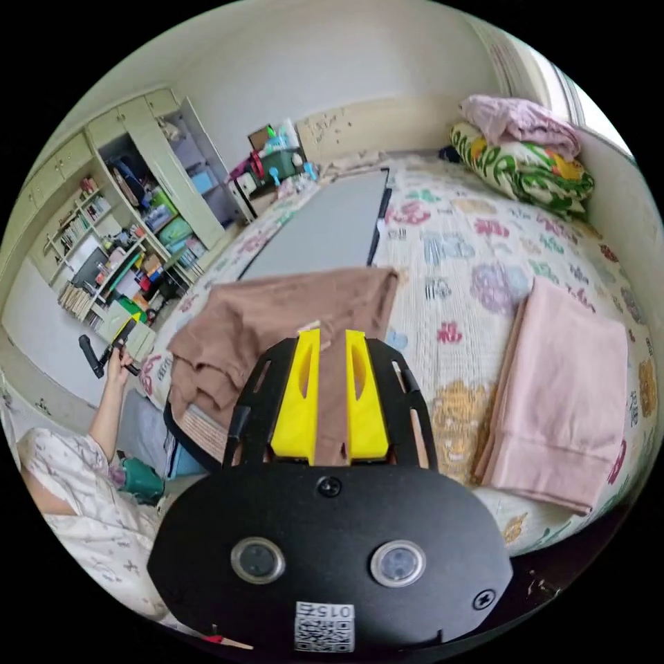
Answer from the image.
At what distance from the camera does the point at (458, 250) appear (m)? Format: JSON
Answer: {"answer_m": 0.528}
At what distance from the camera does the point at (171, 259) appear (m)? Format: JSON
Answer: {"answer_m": 1.941}
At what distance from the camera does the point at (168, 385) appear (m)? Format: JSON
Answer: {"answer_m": 0.604}
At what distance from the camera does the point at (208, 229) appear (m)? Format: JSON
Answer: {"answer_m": 2.637}
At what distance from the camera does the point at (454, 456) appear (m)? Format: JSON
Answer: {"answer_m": 0.265}
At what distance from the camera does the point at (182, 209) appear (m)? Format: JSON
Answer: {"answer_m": 2.107}
